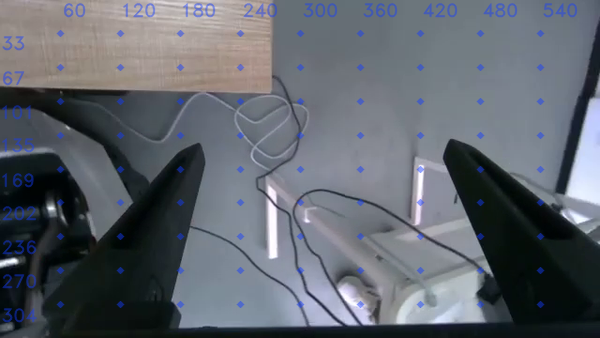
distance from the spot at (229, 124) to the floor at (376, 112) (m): 0.63
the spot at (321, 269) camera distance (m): 1.41
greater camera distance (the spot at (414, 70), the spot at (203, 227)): spot at (414, 70)
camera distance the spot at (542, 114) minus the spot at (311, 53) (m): 0.70
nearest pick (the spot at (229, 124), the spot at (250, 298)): spot at (229, 124)
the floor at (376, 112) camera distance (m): 1.31
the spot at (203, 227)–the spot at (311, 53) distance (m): 0.76
